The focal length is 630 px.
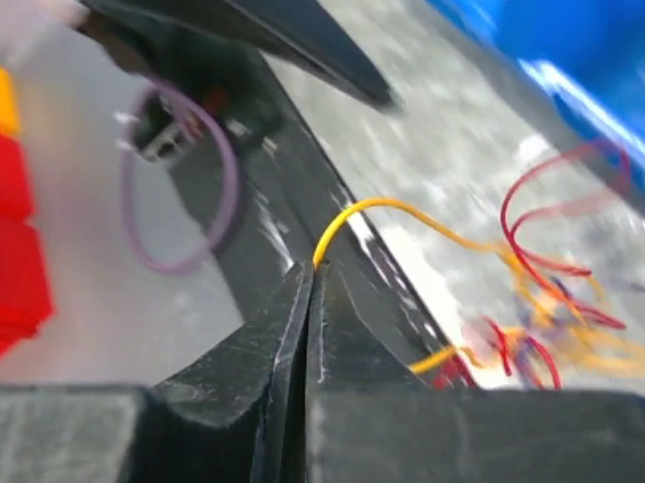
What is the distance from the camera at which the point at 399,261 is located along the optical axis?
40.5 cm

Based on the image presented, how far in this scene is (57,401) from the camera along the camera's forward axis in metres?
0.034

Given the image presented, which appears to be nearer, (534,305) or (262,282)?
(534,305)

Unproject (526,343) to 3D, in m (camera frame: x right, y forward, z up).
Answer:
(0.115, 0.354, -0.058)

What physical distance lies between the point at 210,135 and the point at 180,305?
139mm

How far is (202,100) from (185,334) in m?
0.193

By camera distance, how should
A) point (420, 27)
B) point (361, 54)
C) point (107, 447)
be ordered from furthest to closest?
1. point (420, 27)
2. point (361, 54)
3. point (107, 447)

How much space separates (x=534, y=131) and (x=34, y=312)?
0.436m

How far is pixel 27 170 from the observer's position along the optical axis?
63.0 centimetres

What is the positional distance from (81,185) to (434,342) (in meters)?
0.370

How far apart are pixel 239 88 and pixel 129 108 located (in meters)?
0.127

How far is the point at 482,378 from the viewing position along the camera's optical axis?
36.3 centimetres

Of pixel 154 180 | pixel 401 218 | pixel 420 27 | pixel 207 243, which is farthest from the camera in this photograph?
pixel 154 180

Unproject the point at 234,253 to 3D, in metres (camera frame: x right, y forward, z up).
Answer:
(-0.066, 0.470, -0.008)

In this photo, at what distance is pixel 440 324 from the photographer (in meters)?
0.382

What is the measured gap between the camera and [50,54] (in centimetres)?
66.2

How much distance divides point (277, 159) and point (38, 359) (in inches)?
10.89

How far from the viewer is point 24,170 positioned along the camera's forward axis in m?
0.634

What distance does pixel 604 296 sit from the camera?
1.112ft

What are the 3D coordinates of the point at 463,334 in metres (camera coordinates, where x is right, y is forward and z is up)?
(0.084, 0.374, -0.055)

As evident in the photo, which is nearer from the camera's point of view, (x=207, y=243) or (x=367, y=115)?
(x=367, y=115)

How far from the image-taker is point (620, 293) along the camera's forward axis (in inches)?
13.20

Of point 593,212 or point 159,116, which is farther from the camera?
point 159,116
